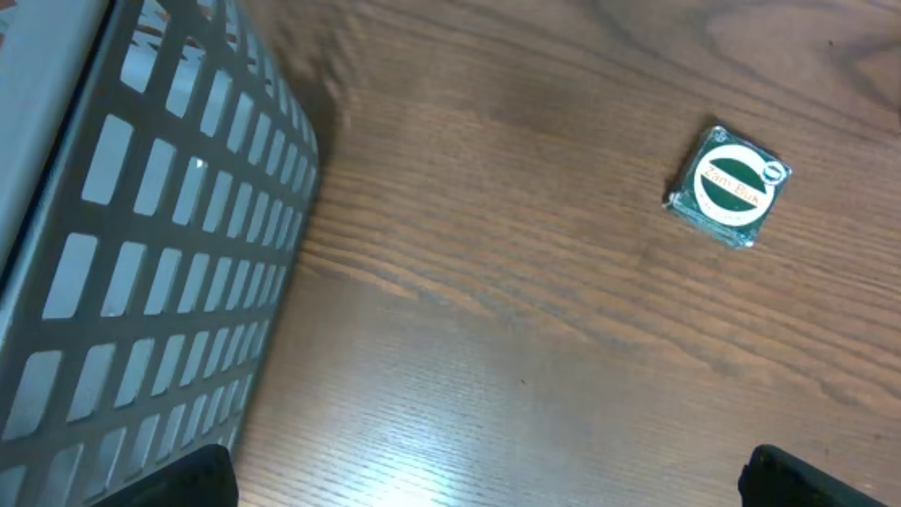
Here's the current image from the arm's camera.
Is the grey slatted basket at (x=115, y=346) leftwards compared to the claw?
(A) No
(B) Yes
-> B
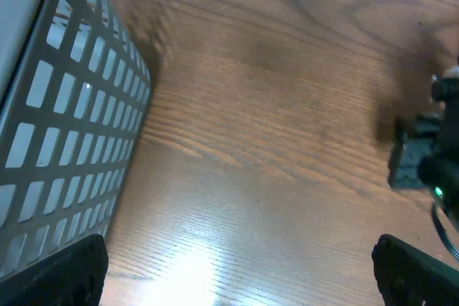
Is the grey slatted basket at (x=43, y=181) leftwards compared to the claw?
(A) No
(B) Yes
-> B
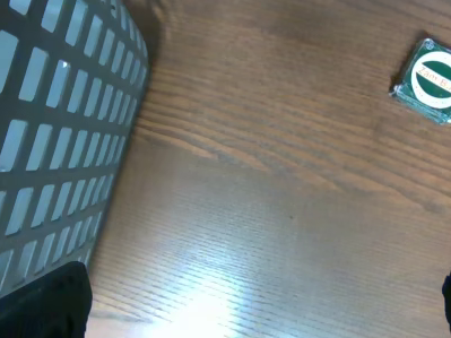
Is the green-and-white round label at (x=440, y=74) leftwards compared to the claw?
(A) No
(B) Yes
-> A
